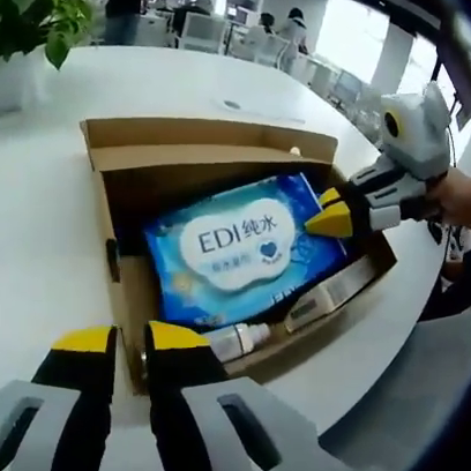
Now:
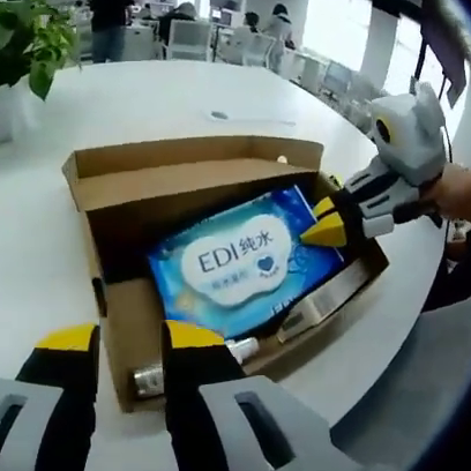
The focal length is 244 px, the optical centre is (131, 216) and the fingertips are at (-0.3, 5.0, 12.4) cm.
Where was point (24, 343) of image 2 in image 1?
[30, 319]
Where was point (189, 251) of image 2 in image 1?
[189, 229]
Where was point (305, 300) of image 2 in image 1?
[319, 287]
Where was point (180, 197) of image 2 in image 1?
[198, 169]
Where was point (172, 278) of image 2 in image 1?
[170, 256]
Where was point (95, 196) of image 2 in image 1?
[109, 160]
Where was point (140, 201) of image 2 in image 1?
[159, 167]
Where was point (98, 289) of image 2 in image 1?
[111, 251]
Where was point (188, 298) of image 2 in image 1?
[185, 278]
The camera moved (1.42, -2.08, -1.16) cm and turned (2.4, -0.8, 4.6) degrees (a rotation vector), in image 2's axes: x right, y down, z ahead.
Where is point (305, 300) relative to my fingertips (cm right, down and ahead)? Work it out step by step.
In image 1: (319, 287)
Lens distortion: too large to triangulate
Estimated depth ≈ 16.1 cm
Right of the camera ≈ 15.0 cm
Down from the camera ≈ 7.2 cm
Offset = (right, down, depth) − fingertips = (15.0, 7.2, 16.1) − (-0.3, 5.0, 12.4) = (15.3, 2.2, 3.7) cm
Between the fingers? no
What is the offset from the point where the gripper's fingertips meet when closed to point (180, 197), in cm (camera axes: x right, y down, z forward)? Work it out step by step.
In image 1: (198, 169)
Lens distortion: too large to triangulate
Estimated depth ≈ 21.3 cm
Right of the camera = (x − centre x) × depth ÷ focal length = (180 − 131) × 21.3 ÷ 244 = 4.3 cm
Down from the camera = (y − centre y) × depth ÷ focal length = (197 − 216) × 21.3 ÷ 244 = -1.7 cm
Offset = (right, down, depth) − fingertips = (4.3, -1.7, 21.3) − (-0.3, 5.0, 12.4) = (4.6, -6.7, 8.9) cm
Between the fingers? no
